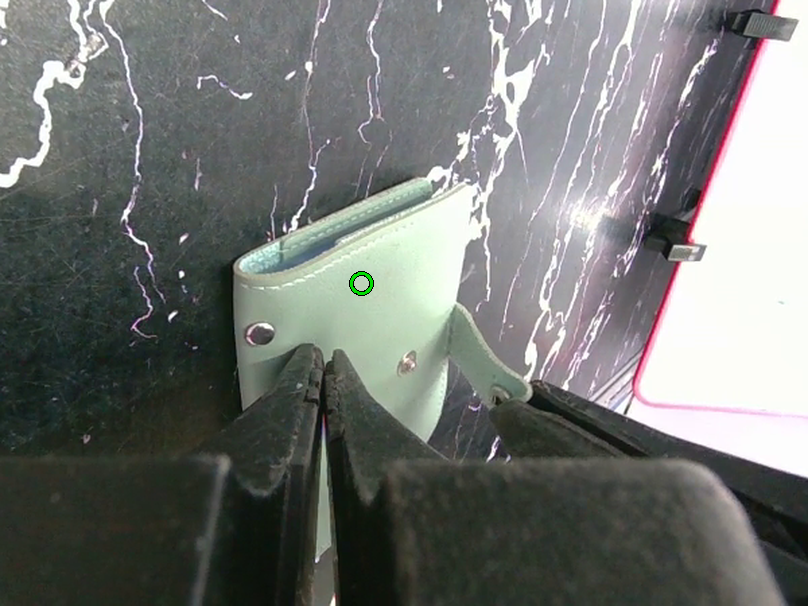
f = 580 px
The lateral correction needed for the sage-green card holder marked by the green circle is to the right.
